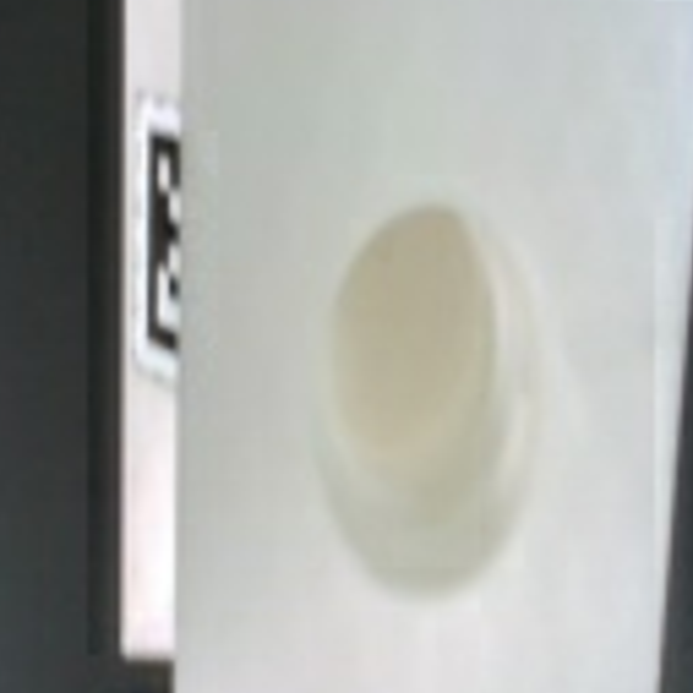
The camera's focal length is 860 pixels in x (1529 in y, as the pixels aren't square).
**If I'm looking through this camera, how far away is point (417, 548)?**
4 inches

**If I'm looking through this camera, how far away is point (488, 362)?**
4 inches

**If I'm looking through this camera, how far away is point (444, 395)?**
4 inches

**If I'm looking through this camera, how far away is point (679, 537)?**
7 inches

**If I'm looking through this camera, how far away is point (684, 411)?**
7 inches

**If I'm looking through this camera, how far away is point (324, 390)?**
4 inches

